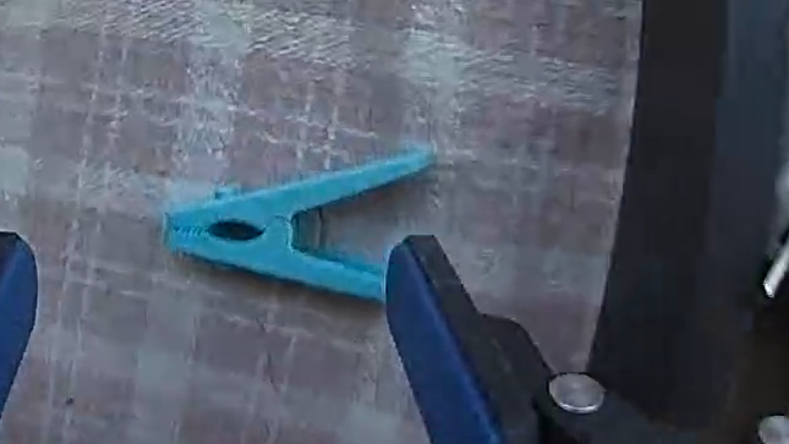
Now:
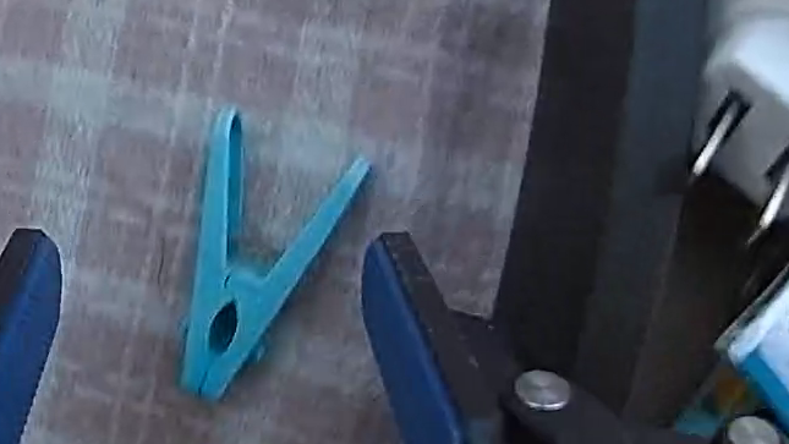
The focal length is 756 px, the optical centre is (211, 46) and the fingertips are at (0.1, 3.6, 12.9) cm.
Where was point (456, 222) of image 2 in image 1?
[548, 310]
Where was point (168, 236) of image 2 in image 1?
[280, 335]
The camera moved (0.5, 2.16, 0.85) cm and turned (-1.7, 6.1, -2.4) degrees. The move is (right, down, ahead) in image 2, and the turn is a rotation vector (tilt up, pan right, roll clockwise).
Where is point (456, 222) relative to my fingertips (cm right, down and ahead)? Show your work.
Same point in image 1: (548, 310)
Lens distortion: too large to triangulate
Depth ~ 15.1 cm
Right of the camera ~ 5.2 cm
Down from the camera ~ 3.7 cm
Offset = (right, down, depth) - fingertips = (5.2, 3.7, 15.1) - (0.1, 3.6, 12.9) = (5.1, 0.1, 2.2) cm
Is that point where the fingertips would close? no
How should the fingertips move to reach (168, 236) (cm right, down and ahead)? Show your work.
Same point in image 1: (280, 335)
Lens distortion: too large to triangulate
Depth ~ 16.0 cm
Right of the camera = (x - centre x) * depth / focal length = (168 - 211) * 16.0 / 756 = -0.9 cm
Down from the camera = (y - centre y) * depth / focal length = (236 - 46) * 16.0 / 756 = 4.0 cm
Offset = (right, down, depth) - fingertips = (-0.9, 4.0, 16.0) - (0.1, 3.6, 12.9) = (-1.0, 0.4, 3.1) cm
Is that point where the fingertips would close? no
